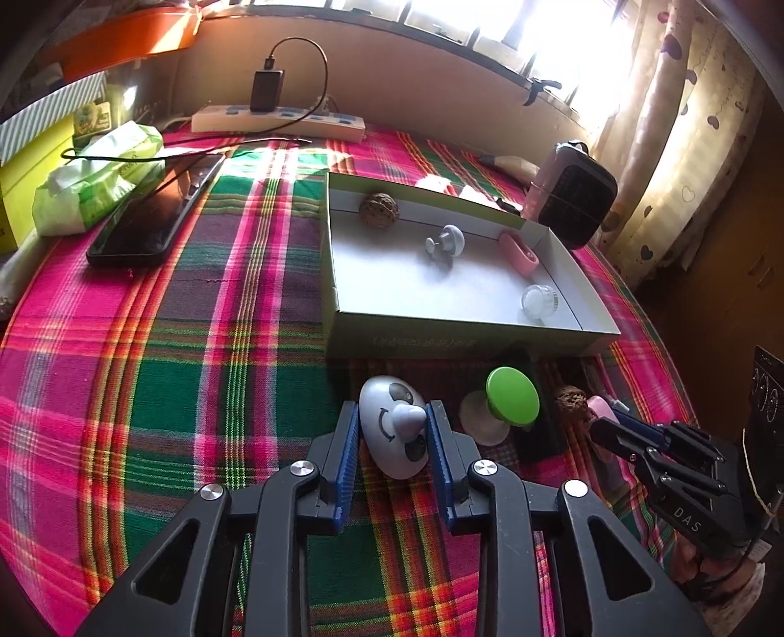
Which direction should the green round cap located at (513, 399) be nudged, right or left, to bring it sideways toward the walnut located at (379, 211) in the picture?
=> Left.
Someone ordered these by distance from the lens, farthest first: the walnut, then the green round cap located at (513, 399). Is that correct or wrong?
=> Correct.
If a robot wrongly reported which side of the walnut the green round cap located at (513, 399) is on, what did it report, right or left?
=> Left.
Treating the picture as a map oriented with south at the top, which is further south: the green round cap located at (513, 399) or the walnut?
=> The walnut.
